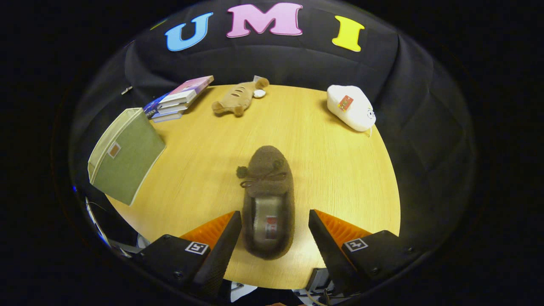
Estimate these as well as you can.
What is the distance between the camera and the round wooden bench near [340, 170]? Answer in centimetres. Number only.
29.3
Which one is more distant from the lens: the surface at [314, 145] or the surface at [324, 248]?
surface at [314, 145]
i need the depth for the surface at [332, 69]
Answer in centimetres. Number only.
52.2
